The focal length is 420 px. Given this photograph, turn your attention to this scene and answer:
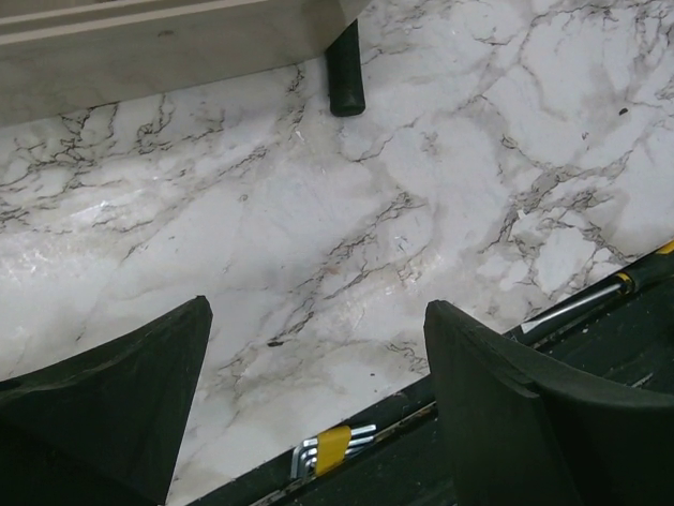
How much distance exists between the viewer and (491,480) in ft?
0.291

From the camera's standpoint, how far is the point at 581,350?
0.315 metres

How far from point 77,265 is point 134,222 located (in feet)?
0.118

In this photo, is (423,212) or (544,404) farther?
(423,212)

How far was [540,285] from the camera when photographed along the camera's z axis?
0.993 feet

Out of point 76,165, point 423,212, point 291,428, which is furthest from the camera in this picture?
point 423,212

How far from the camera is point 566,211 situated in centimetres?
30.9

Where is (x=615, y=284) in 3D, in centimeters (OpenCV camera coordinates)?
(21.8, 2.5, 32.5)

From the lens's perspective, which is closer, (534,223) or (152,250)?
(152,250)

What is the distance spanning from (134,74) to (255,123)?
0.071 m

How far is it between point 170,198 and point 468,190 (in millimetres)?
189

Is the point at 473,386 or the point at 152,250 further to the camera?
the point at 152,250

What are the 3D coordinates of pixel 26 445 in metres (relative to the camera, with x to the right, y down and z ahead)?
(-0.045, 0.028, 0.060)

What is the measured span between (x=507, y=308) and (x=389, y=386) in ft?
0.333

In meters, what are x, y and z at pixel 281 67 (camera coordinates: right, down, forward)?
(-0.033, -0.110, 0.248)

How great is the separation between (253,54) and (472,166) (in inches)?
6.27

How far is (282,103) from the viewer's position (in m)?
0.249

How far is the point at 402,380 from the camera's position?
272 mm

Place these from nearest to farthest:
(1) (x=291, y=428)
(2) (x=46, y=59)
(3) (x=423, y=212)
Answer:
1. (2) (x=46, y=59)
2. (1) (x=291, y=428)
3. (3) (x=423, y=212)

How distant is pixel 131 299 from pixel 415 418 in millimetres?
195

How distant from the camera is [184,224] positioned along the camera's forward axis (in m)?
0.234

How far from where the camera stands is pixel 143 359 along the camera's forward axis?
0.097 m

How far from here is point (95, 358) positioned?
91 mm
